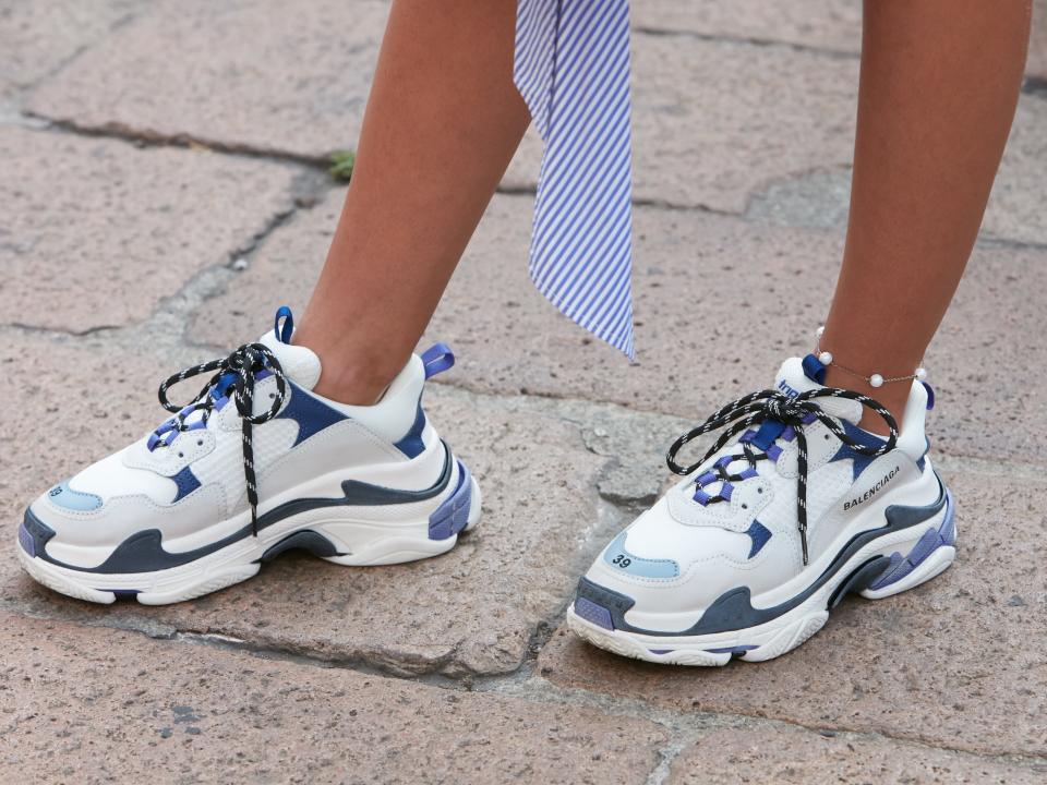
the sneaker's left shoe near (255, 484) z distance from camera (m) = 1.479
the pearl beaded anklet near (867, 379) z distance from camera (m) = 1.446
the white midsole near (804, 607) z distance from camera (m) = 1.446
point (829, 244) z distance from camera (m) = 2.012
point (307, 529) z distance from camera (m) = 1.508
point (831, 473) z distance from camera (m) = 1.455
